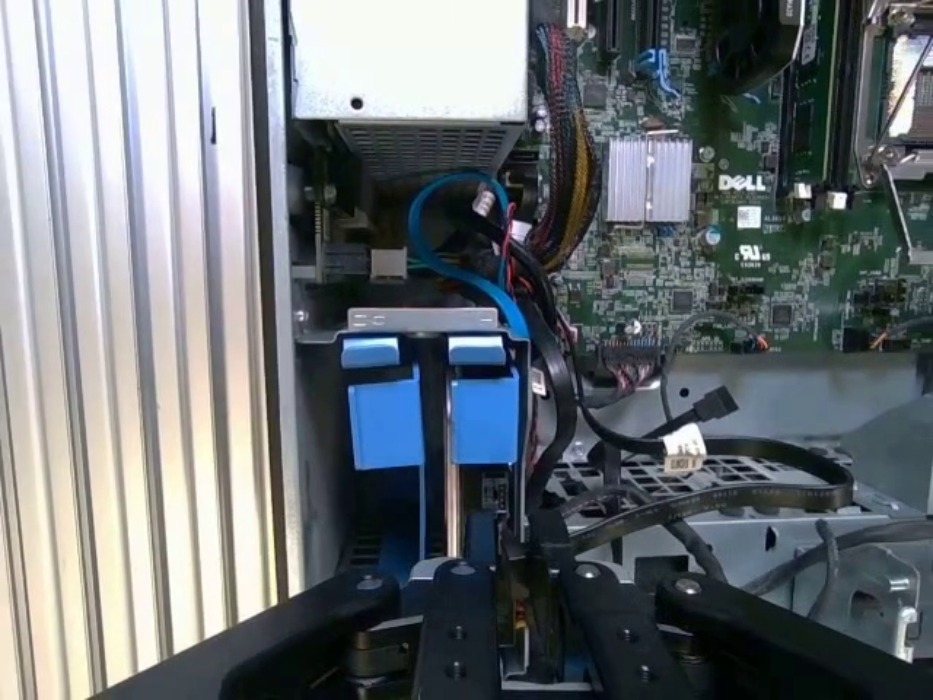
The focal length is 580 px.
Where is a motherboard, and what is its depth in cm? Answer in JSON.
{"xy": [782, 244], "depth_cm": 31.1}
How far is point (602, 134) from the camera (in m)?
0.30
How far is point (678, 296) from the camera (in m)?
0.31
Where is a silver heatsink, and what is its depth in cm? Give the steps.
Position in the image: (649, 168)
Endpoints: (648, 136), (648, 222)
Apparent span = 222 - 136 = 86 px
True span: about 4.3 cm
Distance = focal length * true span / apparent span = 580 * 4.3 / 86 = 29.0 cm
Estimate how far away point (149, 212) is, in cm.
31.0
